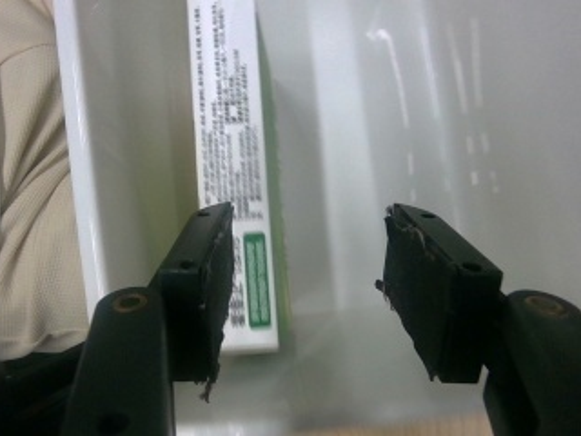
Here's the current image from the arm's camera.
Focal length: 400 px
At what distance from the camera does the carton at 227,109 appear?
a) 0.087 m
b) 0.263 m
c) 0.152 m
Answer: c)
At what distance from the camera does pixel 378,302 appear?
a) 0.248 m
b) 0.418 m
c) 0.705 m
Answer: a)
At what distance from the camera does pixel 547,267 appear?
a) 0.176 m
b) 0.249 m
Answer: b)
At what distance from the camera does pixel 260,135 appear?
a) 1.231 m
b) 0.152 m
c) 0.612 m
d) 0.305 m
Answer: b)
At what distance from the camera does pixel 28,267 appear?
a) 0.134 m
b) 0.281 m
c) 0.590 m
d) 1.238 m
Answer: b)
